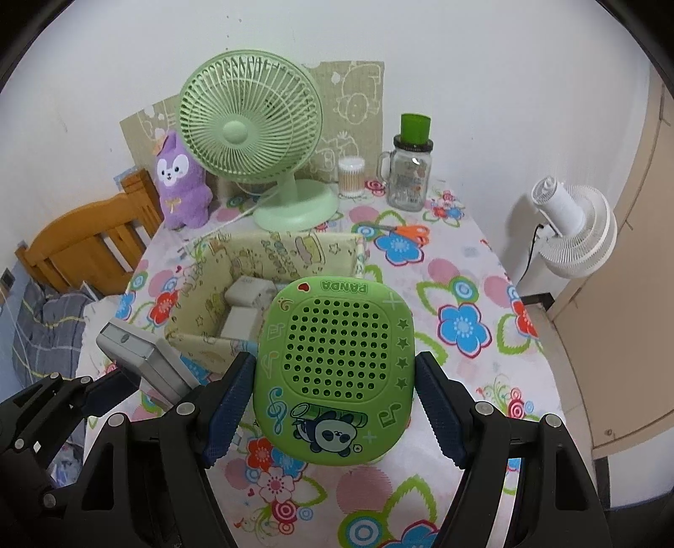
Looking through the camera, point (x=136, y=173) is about 43.5 cm away.
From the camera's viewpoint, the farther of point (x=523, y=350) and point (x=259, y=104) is point (x=523, y=350).
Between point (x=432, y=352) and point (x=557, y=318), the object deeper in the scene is point (x=557, y=318).
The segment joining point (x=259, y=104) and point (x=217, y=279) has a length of 23.0 cm.
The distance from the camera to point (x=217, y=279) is 31.7 cm.
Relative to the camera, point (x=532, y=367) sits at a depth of 26.7 cm.
